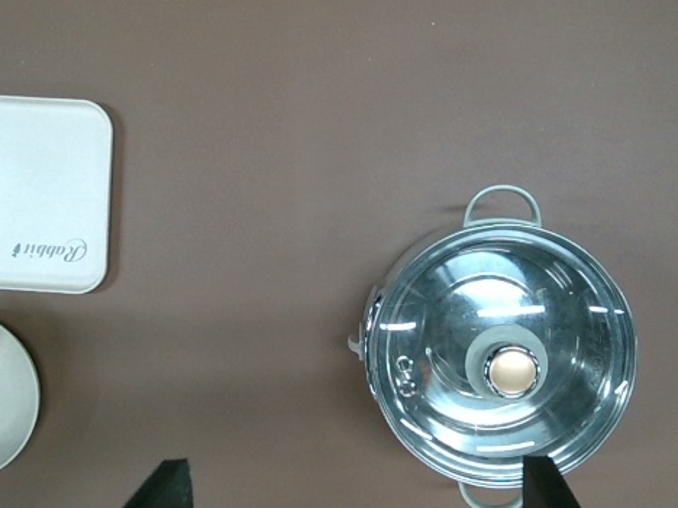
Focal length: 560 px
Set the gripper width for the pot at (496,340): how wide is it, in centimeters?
Best guess: 25 centimeters.
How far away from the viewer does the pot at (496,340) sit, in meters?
Around 0.48 meters.
